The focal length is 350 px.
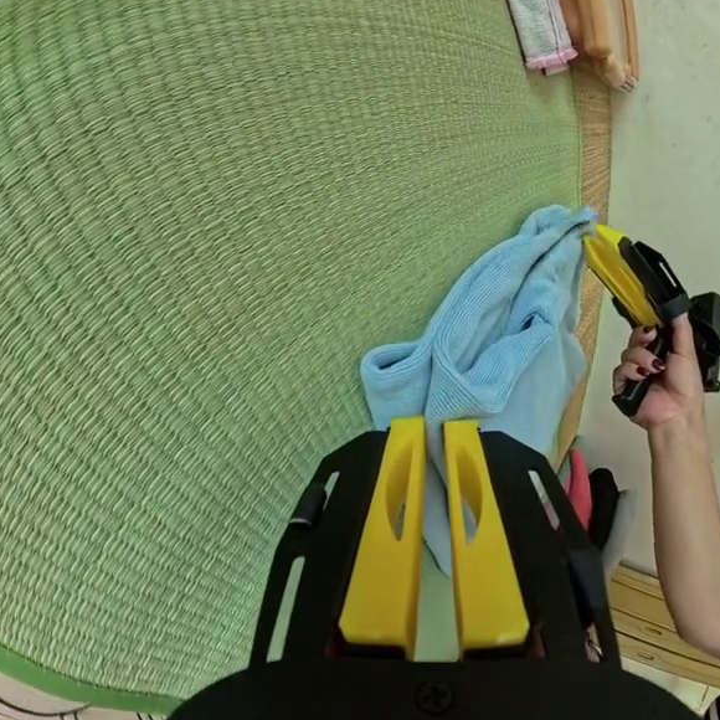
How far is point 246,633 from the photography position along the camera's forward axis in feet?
0.578

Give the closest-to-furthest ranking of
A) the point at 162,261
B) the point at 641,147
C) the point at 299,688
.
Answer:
the point at 299,688 → the point at 162,261 → the point at 641,147

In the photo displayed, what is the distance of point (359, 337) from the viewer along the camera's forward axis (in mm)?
224

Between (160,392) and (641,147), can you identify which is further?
(641,147)

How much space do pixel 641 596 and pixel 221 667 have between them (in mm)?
2071

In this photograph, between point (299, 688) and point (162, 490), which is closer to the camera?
point (299, 688)

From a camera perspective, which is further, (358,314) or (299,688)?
(358,314)

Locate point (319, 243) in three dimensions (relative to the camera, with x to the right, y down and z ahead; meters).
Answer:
(-0.023, -0.062, 0.187)

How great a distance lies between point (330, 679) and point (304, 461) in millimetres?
168

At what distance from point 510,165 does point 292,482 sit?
35.4 centimetres

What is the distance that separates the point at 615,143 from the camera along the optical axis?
2.019ft

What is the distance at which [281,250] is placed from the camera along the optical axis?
17.0 cm

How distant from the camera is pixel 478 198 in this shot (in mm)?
289

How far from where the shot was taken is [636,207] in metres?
0.660

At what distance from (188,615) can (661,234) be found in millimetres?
1075

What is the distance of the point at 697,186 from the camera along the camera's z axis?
1.683ft

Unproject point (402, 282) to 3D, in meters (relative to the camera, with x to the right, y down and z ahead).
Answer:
(0.028, -0.055, 0.244)

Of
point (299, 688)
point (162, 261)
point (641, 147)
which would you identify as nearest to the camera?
point (299, 688)

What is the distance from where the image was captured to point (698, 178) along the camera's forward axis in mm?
500

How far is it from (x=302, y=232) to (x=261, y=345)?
0.060m

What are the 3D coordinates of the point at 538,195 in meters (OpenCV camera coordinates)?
(0.206, -0.215, 0.378)

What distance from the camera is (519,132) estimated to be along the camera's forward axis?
12.28 inches

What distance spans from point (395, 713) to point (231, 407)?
0.148m
